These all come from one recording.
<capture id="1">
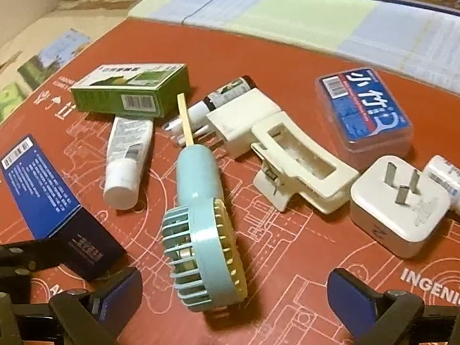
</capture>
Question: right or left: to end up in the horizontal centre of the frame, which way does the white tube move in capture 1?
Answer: right

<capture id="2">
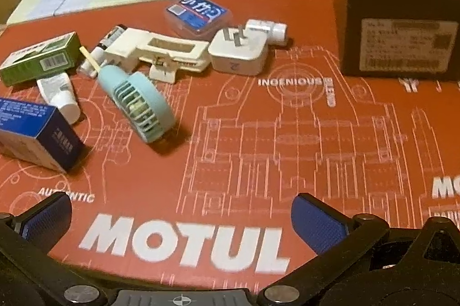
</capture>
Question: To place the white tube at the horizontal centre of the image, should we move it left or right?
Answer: right

